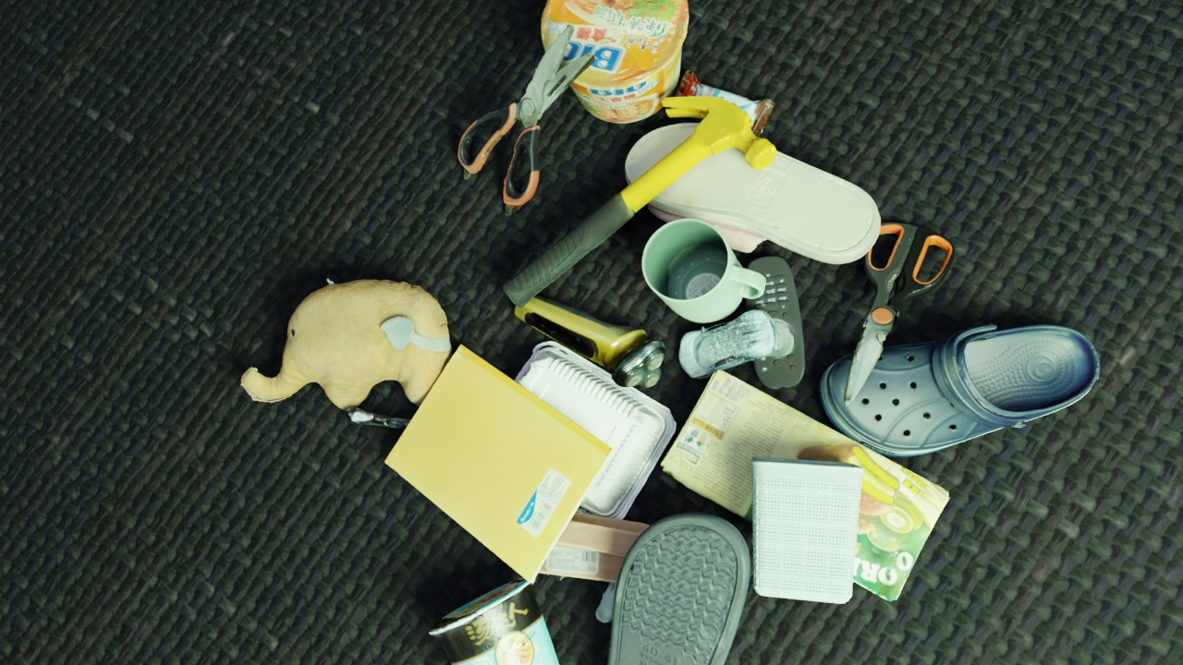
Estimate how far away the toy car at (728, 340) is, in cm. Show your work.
Edge pixels: (678, 360), (776, 328)
Real size across the line of sight ≈ 10.3 cm
Apparent size = √((776 - 678)² + (360 - 328)²) = 103 px
Focal length ≈ 850 px
Distance = focal length · real size / apparent size = 850 · 10.3 / 103 = 85.0 cm
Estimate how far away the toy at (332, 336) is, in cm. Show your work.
Edge pixels: (242, 374), (444, 366)
Real size across the line of sight ≈ 21.2 cm
Apparent size = √((444 - 242)² + (374 - 366)²) = 202 px
Distance = focal length · real size / apparent size = 850 · 21.2 / 202 = 89.2 cm
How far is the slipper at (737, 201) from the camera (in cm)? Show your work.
Edge pixels: (627, 153), (878, 235)
Real size across the line of sight ≈ 27.1 cm
Apparent size = √((878 - 627)² + (235 - 153)²) = 264 px
Distance = focal length · real size / apparent size = 850 · 27.1 / 264 = 87.3 cm
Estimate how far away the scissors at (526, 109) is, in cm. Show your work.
Edge pixels: (591, 52), (467, 177)
Real size across the line of sight ≈ 18.3 cm
Apparent size = √((591 - 467)² + (177 - 52)²) = 176 px
Distance = focal length · real size / apparent size = 850 · 18.3 / 176 = 88.4 cm
